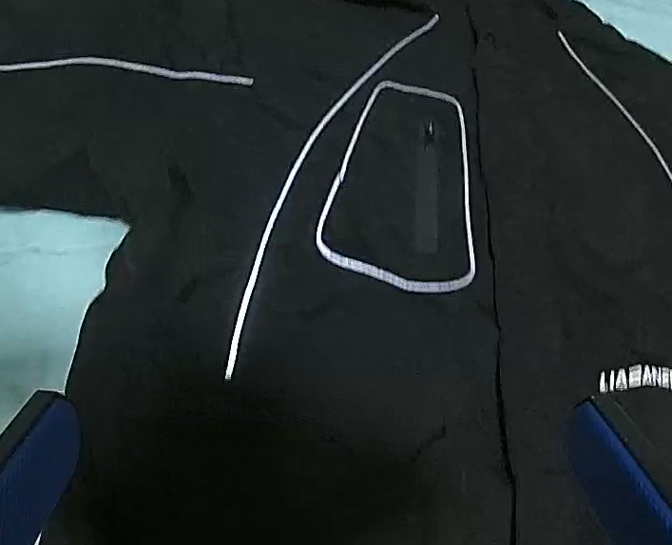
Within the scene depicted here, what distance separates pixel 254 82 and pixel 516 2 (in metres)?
0.275

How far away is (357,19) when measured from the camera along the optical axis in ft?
1.479

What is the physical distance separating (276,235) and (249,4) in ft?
0.724

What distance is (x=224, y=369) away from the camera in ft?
1.010

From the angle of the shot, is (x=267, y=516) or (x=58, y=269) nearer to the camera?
(x=267, y=516)

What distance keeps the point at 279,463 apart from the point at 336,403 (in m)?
0.045

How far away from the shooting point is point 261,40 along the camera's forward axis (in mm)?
422

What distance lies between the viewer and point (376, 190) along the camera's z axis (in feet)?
1.228

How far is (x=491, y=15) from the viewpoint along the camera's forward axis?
0.479 meters

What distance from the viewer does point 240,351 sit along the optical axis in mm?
313

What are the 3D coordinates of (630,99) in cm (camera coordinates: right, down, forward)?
(26.5, -15.1, 45.9)

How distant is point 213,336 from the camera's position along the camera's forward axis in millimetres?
314

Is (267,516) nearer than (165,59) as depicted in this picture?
Yes

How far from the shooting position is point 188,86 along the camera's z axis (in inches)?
15.50

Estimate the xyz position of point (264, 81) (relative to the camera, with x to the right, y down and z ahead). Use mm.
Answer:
(-52, -138, 405)

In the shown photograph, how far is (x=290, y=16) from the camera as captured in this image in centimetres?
43.9

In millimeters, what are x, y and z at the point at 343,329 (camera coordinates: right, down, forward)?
(4, 32, 327)

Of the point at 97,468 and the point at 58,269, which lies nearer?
the point at 97,468

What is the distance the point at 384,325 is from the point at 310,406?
0.064 metres

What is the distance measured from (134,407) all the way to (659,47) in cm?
61.8

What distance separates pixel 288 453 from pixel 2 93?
315mm
